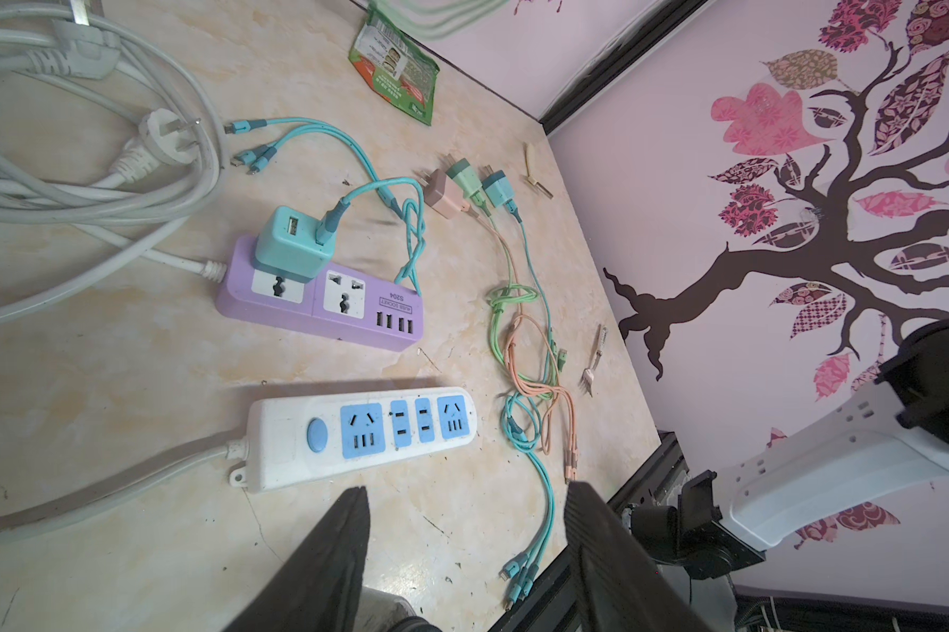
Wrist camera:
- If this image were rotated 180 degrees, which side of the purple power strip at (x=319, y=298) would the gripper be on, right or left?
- Left.
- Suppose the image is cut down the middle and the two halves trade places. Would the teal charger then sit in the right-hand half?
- Yes.
